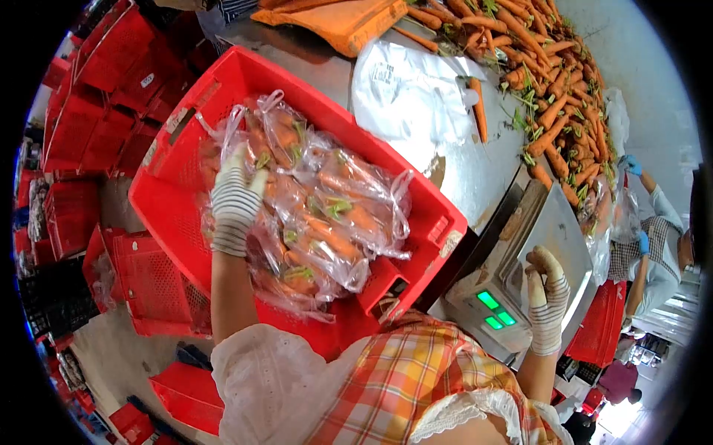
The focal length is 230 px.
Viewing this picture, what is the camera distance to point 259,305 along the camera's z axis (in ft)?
1.471

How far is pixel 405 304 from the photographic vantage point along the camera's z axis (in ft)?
1.277

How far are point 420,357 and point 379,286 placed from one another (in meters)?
0.229

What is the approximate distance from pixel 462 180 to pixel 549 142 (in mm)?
294

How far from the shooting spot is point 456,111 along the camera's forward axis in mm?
405

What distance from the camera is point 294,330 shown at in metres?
0.457

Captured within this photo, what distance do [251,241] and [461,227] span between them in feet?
1.429

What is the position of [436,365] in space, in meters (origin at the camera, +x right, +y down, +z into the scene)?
(0.084, 0.162, 0.210)

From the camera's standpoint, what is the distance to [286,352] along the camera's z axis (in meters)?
0.229

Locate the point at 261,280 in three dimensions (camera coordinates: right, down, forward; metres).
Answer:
(-0.218, 0.129, 0.453)

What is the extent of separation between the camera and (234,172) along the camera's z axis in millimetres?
290

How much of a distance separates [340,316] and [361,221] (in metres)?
0.245

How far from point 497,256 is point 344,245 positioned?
30.1 cm

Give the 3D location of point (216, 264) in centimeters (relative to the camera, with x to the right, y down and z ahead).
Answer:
(-20.6, 6.0, 27.1)

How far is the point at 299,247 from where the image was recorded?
410 millimetres

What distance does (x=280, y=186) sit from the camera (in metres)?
0.460

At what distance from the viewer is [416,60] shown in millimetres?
390

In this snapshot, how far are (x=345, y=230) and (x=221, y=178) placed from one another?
261mm
